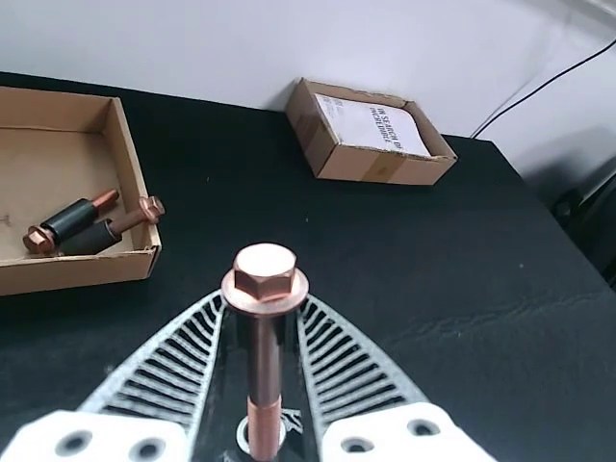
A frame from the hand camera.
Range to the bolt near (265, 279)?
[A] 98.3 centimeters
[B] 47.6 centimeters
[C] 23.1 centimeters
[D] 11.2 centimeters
D
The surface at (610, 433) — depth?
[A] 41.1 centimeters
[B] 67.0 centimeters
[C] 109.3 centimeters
A
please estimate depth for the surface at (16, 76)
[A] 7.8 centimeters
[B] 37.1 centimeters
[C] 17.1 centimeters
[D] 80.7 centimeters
B
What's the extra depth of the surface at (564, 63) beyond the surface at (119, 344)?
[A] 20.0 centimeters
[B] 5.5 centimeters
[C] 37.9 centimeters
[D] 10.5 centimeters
C
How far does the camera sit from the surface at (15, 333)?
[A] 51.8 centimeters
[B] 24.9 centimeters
B
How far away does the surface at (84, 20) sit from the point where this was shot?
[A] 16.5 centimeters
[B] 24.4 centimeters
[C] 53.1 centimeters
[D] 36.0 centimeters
D
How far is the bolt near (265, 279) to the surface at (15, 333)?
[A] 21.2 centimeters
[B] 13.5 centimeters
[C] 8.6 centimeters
A
